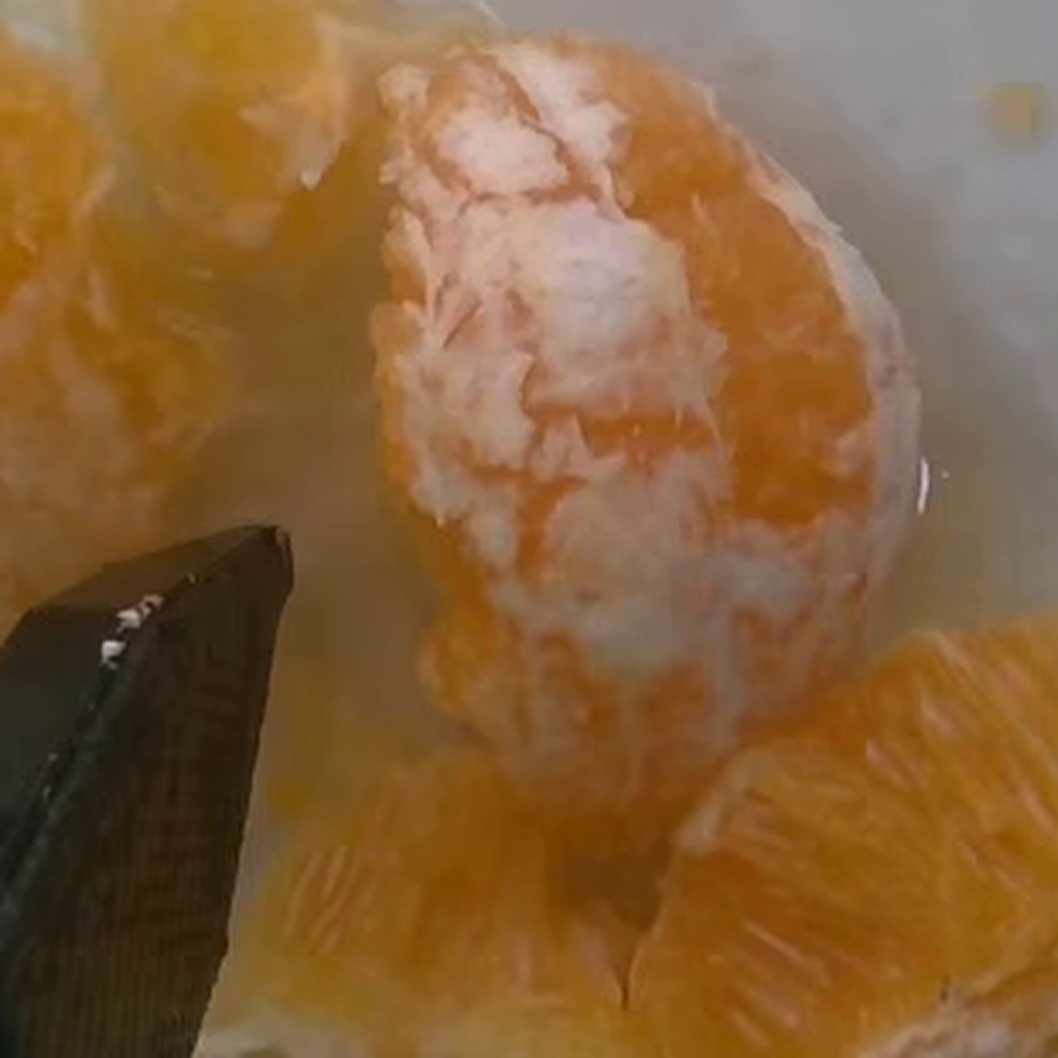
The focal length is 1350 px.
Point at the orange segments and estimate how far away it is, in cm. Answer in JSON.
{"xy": [646, 452], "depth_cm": 8.8}
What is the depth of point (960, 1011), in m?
0.088
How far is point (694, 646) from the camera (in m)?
0.091
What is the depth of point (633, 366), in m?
0.089
